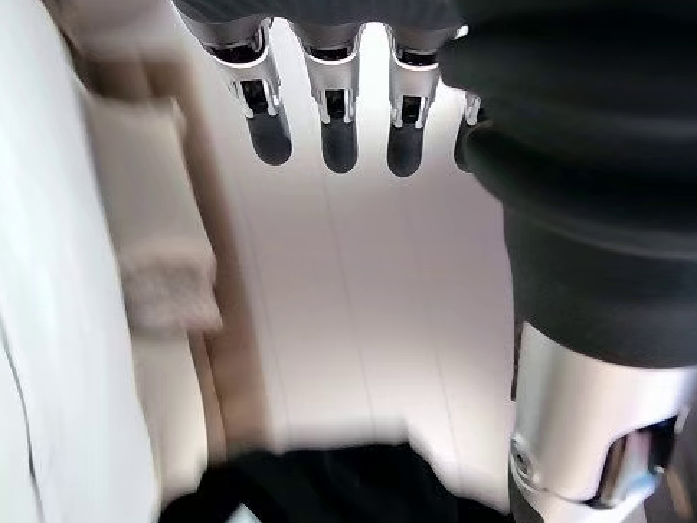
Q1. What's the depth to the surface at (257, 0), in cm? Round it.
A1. 8cm

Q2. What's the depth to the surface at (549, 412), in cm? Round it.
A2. 9cm

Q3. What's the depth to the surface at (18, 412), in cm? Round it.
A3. 54cm

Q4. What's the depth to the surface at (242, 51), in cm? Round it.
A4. 13cm

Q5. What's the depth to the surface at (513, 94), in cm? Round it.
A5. 6cm

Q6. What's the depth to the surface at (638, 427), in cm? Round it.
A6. 8cm

